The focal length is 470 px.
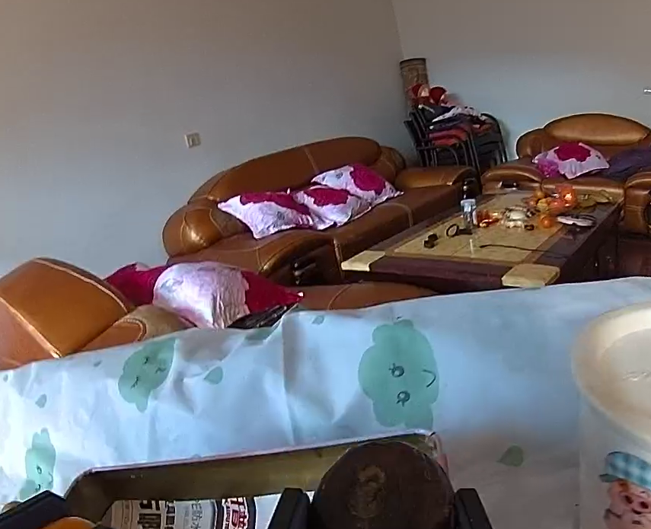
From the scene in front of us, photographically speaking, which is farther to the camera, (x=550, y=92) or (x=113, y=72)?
(x=550, y=92)

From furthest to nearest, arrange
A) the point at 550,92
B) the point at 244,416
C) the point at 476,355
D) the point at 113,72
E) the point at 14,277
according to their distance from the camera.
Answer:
1. the point at 550,92
2. the point at 113,72
3. the point at 14,277
4. the point at 244,416
5. the point at 476,355

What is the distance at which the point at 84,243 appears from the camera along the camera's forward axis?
7.748ft

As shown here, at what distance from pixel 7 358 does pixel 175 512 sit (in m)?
1.564

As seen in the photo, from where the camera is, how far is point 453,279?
1402mm

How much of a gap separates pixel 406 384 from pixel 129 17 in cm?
303.5

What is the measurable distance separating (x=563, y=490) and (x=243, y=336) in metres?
0.230

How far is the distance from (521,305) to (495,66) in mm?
4300

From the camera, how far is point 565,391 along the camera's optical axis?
213 millimetres

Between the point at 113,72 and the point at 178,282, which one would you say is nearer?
the point at 178,282

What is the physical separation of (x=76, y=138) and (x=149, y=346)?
8.078 ft

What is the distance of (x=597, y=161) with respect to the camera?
9.493ft

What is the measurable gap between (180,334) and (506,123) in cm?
423.6

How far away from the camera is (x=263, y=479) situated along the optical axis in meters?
0.213

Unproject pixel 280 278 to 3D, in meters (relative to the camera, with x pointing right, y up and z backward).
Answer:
(-0.202, -0.062, -2.113)

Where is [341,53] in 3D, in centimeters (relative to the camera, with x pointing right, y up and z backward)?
(9.1, 185.8, -379.1)

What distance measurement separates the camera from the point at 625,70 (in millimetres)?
3142

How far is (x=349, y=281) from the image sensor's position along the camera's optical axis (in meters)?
1.760

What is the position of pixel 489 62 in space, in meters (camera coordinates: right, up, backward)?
(1.410, 1.946, -3.874)

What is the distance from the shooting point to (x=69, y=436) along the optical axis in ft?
0.977

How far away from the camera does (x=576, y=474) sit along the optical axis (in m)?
0.190

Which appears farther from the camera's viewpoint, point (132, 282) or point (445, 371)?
point (132, 282)

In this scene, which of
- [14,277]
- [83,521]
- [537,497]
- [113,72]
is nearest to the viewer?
[83,521]
